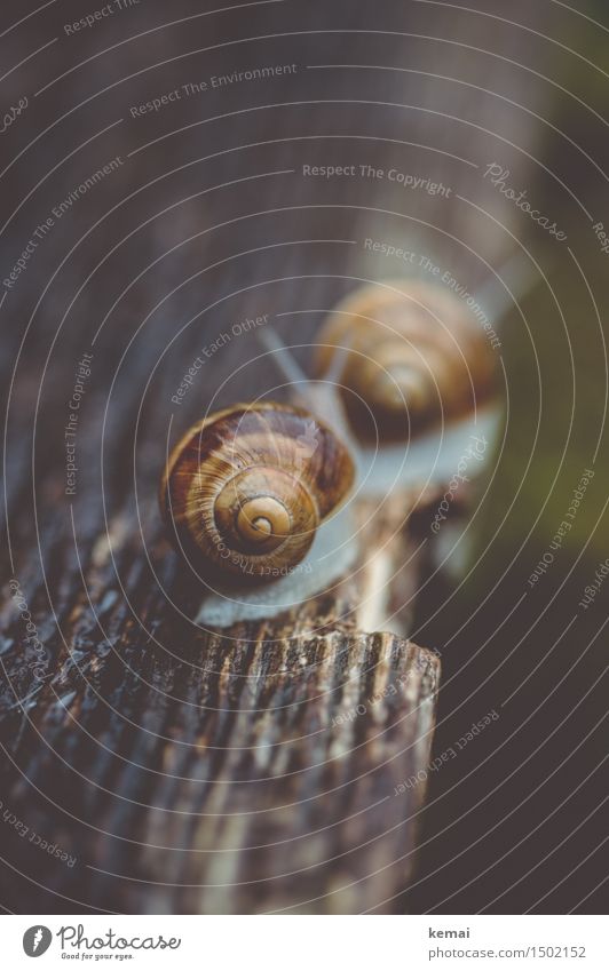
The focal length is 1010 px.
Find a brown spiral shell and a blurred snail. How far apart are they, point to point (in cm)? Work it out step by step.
Brown spiral shell: pixel (252, 488), depth ≈ 17.8 cm
Blurred snail: pixel (417, 374), depth ≈ 22.2 cm
Difference in the image plane ≈ 4.2 cm
Depth difference = 22.2 - 17.8 = 4.4 cm
Total distance = sqrt(difference in the image plane^2 + depth difference^2) = sqrt(4.2^2 + 4.4^2) = 6.1 cm
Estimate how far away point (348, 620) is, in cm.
17.3
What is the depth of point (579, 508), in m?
0.20
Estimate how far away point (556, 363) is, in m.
0.23
